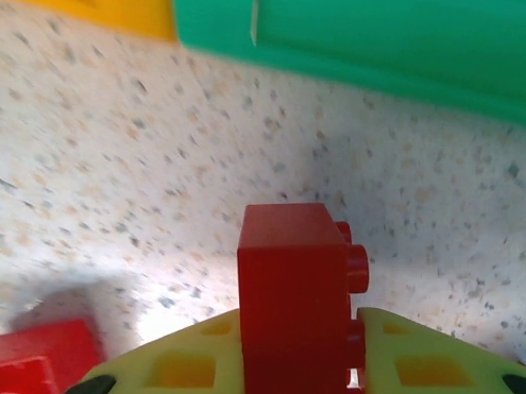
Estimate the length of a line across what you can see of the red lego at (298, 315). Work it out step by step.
Physical span ≈ 1.9 cm
Edges: (240, 315), (350, 315)
Span in pixels = 350 − 240 = 110 px
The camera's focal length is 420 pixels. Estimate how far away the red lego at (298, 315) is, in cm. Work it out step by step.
Depth = focal length × physical span / span in pixels = 420 × 1.9 / 110 = 7.3 cm
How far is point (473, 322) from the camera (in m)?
0.127
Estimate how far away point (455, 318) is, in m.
0.127
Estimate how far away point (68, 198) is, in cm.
12.4
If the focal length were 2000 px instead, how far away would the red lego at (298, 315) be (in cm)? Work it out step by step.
Depth = focal length × physical span / span in pixels = 2000 × 1.9 / 110 = 34.5 cm
